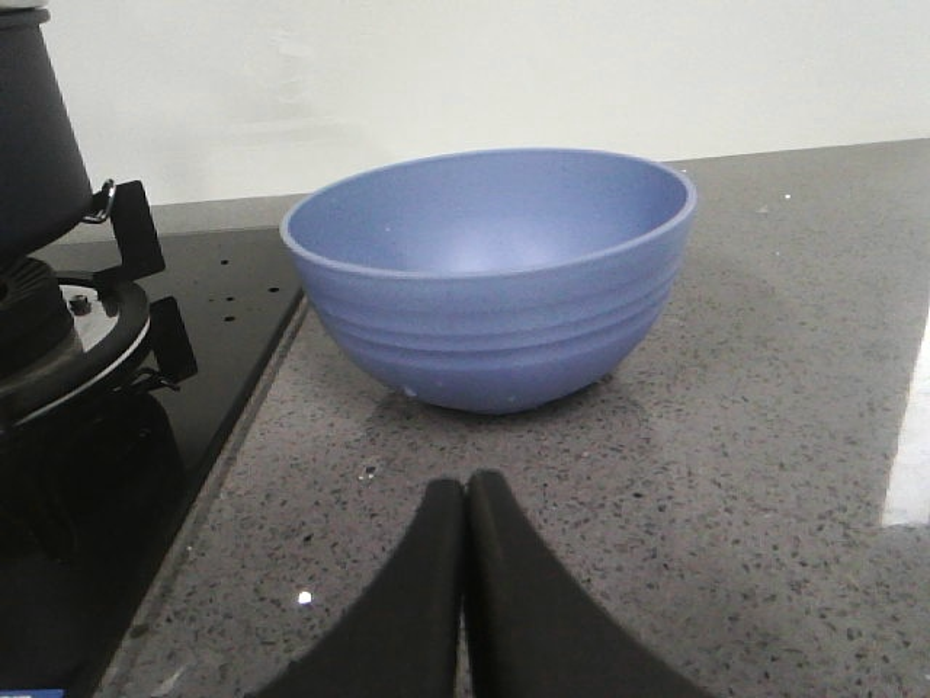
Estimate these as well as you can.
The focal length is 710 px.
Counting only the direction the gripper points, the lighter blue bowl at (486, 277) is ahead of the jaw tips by 90 mm.
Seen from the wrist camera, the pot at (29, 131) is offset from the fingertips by 165 mm left.
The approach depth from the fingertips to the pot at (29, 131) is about 186 mm.
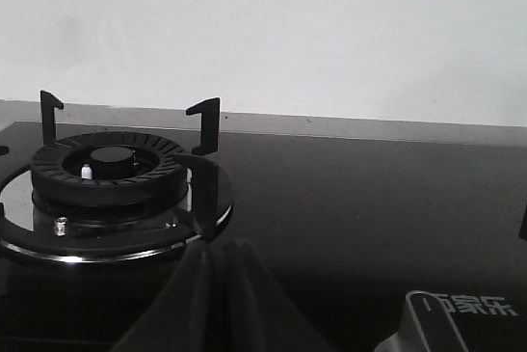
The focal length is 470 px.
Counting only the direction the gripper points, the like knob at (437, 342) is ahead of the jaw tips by 37 mm.
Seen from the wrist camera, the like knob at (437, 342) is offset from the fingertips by 79 mm right.
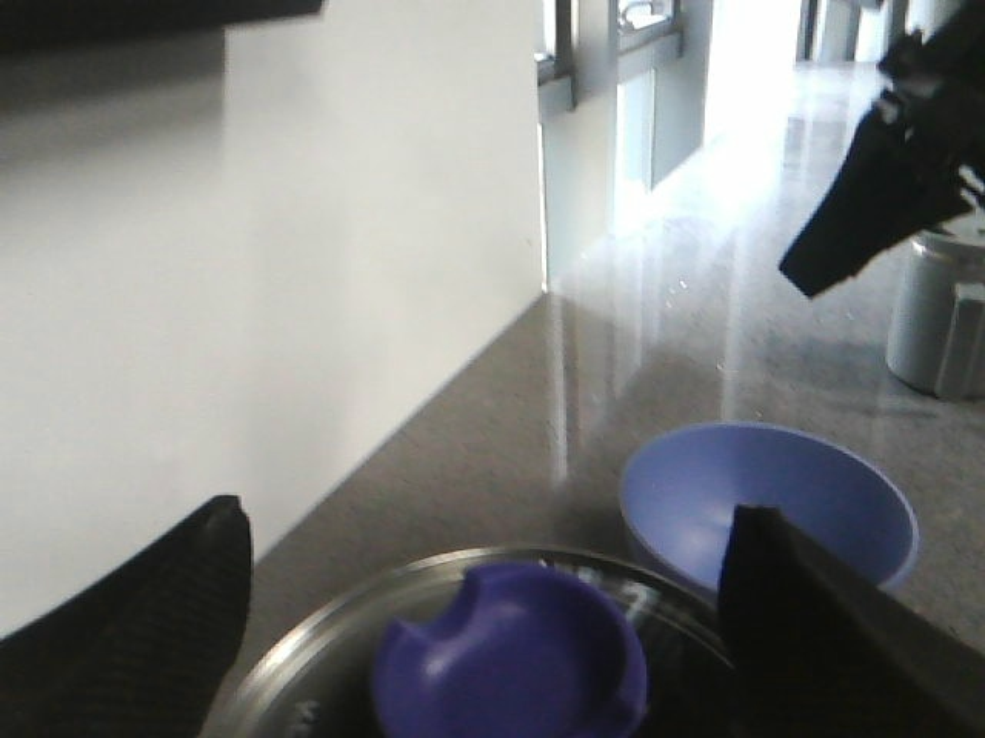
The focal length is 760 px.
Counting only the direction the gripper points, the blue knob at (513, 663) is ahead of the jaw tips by 42 mm.
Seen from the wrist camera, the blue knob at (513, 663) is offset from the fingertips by 6 mm right.
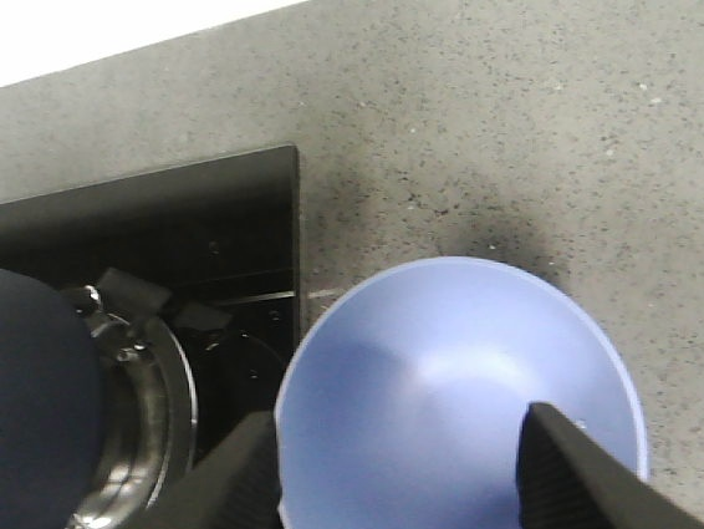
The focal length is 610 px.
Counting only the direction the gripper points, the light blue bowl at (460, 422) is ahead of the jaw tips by 160 mm.
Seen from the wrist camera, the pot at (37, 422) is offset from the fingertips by 151 mm left.
